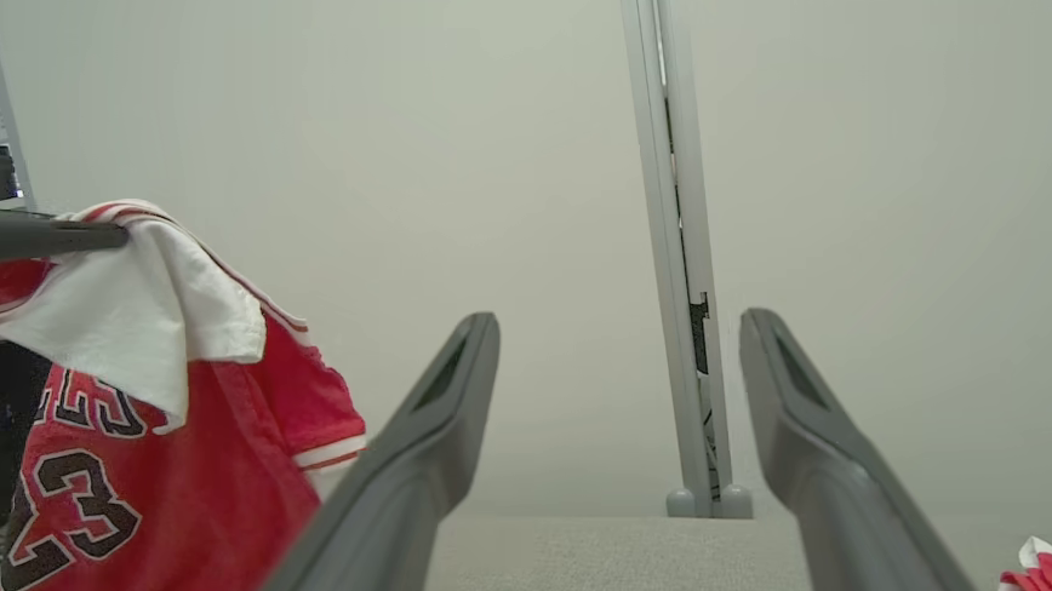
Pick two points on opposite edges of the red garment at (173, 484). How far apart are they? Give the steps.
True size ≈ 21.5 cm
Endpoints: (7, 529), (363, 433)
Size in pixels = sqrt((363 - 7)^2 + (529 - 433)^2) = 369 px
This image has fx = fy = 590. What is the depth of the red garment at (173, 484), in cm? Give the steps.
Distance from the camera = focal length * true size / size in pixels = 590 * 21.5 / 369 = 34.4 cm
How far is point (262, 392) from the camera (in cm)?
33.1
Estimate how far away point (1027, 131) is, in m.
0.630
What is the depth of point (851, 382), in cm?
72.0
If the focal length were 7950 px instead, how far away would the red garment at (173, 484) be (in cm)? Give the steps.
Distance from the camera = focal length * true size / size in pixels = 7950 * 21.5 / 369 = 463.2 cm
